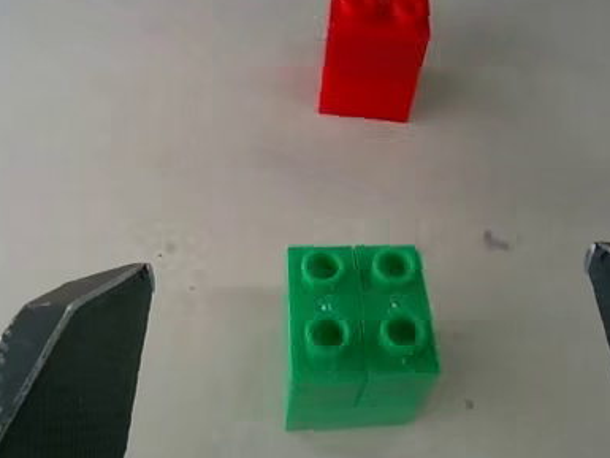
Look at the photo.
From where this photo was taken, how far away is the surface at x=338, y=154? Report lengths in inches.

7.4 in

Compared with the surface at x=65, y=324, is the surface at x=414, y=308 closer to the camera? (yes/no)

No

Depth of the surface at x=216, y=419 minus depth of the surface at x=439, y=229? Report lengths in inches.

-1.4 in

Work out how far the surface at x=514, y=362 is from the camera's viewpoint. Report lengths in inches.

5.8 in

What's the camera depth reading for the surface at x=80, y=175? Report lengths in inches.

6.9 in

